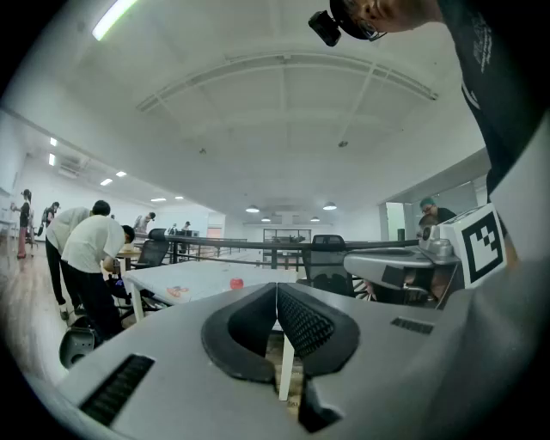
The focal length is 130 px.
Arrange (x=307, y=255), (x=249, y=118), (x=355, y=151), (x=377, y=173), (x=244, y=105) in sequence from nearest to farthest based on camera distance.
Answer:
(x=307, y=255) < (x=244, y=105) < (x=249, y=118) < (x=355, y=151) < (x=377, y=173)

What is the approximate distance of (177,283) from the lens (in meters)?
0.66

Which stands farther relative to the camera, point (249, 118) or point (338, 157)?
point (338, 157)

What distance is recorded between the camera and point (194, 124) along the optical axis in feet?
7.39

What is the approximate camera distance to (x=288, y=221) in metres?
5.97

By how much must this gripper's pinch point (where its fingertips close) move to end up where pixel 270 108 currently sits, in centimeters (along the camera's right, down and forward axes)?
(-12.6, -223.9, 199.6)

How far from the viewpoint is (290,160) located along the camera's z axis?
349.8cm

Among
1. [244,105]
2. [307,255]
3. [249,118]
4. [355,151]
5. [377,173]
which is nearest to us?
[307,255]

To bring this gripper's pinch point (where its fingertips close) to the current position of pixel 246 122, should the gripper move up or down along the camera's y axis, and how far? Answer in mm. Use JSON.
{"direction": "up", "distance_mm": 2167}

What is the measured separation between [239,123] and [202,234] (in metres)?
4.19

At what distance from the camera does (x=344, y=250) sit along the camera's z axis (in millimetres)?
1196

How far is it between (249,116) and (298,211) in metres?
4.53

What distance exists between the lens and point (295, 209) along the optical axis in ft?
20.01

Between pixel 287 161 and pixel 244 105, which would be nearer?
pixel 244 105

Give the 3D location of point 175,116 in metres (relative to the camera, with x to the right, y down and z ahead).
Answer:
(-2.182, -2.234, 1.941)

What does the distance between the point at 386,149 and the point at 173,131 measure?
523.9cm

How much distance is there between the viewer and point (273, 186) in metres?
4.87

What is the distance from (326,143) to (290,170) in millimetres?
1415

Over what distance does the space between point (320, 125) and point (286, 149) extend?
1061mm

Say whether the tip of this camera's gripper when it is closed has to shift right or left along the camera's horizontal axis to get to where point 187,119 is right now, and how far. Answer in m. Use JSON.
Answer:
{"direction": "left", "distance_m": 1.951}

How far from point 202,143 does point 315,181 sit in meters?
3.67

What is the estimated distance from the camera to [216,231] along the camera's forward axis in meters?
5.10

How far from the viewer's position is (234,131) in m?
2.63

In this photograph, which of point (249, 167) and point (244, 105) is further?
point (249, 167)

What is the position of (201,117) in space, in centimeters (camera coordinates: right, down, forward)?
(-159.8, -218.2, 212.2)

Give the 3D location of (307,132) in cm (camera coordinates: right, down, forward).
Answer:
(70.3, -196.4, 258.8)

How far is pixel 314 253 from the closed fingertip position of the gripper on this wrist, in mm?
1228
